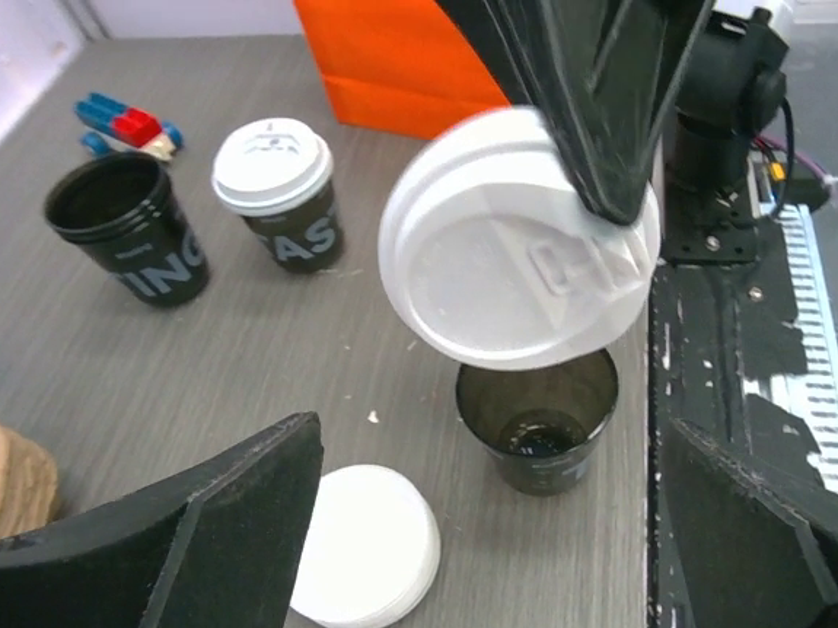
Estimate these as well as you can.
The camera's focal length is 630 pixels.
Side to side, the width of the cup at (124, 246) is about 81 millimetres.
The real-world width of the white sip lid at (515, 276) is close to 81 millimetres.
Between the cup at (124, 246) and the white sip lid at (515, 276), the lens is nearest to the white sip lid.
